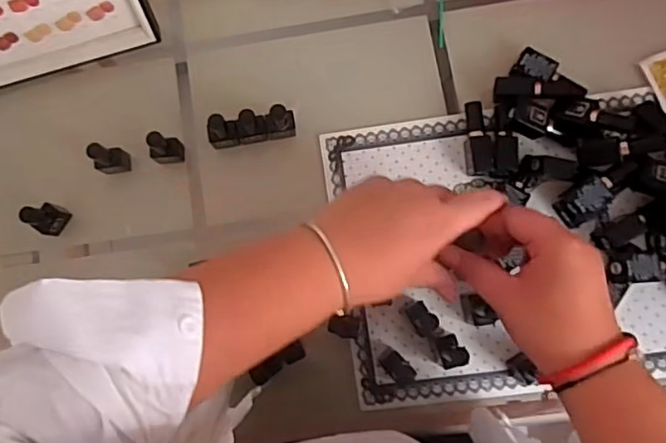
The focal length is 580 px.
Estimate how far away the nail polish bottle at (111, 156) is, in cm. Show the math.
Endpoints: (85, 154), (131, 163)
True span ~ 5.2 cm
Span in pixels = sqrt((131 - 85)**2 + (163 - 154)**2) = 47 px
Depth = focal length * true span / span in pixels = 580 * 5.2 / 47 = 64.2 cm
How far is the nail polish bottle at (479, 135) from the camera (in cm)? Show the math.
Endpoints: (477, 101), (481, 176)
True span ~ 8.2 cm
Span in pixels = sqrt((481 - 477)**2 + (176 - 101)**2) = 75 px
Depth = focal length * true span / span in pixels = 580 * 8.2 / 75 = 63.4 cm
